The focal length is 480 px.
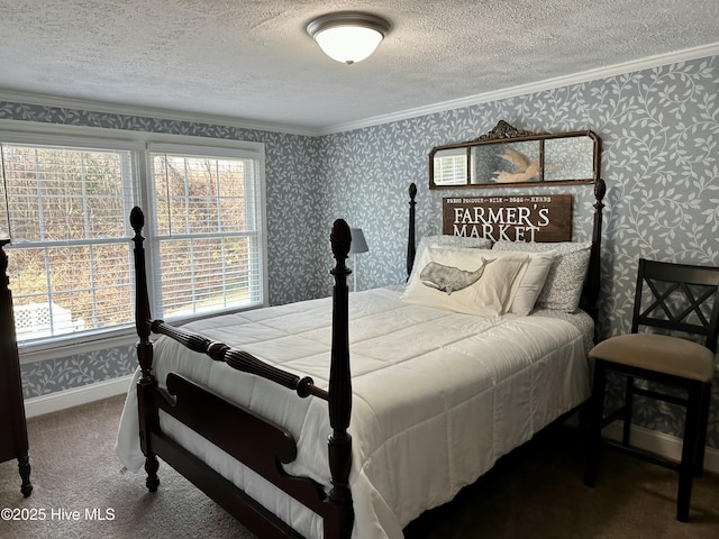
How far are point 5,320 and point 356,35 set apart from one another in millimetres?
2123

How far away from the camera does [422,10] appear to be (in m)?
1.94

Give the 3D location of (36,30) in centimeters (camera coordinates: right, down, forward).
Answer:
(-139, -103, 208)

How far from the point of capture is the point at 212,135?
413cm

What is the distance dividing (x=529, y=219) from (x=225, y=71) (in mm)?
2136

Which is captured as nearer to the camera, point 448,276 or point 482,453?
point 482,453

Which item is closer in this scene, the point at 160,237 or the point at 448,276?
the point at 448,276

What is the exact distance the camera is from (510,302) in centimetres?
282

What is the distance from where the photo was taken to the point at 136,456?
8.27 ft

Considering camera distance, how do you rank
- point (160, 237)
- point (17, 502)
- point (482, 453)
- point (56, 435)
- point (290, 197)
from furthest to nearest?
point (290, 197)
point (160, 237)
point (56, 435)
point (17, 502)
point (482, 453)

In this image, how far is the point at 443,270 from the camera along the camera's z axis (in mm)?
3041

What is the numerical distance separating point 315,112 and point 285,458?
9.98 ft

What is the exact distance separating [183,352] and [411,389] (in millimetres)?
1154

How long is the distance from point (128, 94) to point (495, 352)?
9.52ft

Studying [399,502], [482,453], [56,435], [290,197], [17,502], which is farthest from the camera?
[290,197]

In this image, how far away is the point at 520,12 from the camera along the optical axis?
197 centimetres

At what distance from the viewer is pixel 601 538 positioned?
2.09m

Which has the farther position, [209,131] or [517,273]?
[209,131]

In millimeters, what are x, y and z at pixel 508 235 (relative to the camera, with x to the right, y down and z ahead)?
(1041, -240, 3375)

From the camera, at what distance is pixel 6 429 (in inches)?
93.8

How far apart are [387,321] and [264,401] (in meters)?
1.01

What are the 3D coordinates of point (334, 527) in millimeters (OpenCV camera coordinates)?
(-78, 800, 1497)

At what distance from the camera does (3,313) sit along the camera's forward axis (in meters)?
2.33
